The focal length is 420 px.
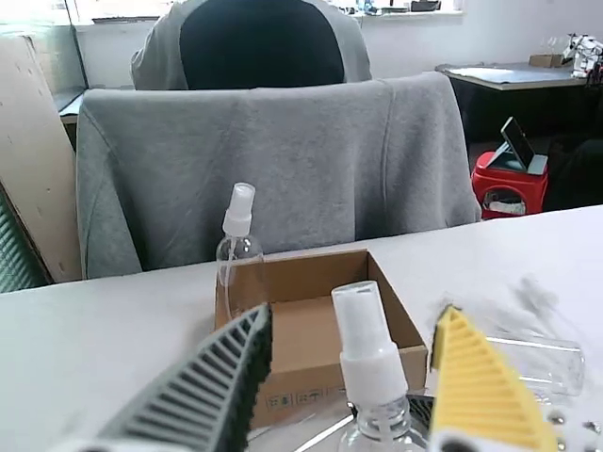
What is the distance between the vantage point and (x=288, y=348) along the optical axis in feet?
1.295

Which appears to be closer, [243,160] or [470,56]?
[243,160]

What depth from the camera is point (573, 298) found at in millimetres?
410

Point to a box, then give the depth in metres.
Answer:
(311, 261), 0.427 metres

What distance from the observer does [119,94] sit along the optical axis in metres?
0.478

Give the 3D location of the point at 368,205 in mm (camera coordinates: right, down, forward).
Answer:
(87, -28, 565)

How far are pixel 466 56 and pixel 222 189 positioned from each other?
1992 millimetres

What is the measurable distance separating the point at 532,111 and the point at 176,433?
6.595 feet

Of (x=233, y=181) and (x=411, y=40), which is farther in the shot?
(x=411, y=40)

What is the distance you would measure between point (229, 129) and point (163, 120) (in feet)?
0.244

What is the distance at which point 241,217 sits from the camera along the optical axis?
13.76 inches

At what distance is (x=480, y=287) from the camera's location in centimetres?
44.6

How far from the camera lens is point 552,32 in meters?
2.096

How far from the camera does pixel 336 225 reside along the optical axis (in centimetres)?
55.1

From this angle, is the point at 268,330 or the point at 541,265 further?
the point at 541,265

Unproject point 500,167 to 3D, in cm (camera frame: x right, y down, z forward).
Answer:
(64.8, -19.6, 140.3)

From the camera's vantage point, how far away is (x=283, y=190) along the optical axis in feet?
1.739

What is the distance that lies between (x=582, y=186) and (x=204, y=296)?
1.477 meters

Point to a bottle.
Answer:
(377,438)
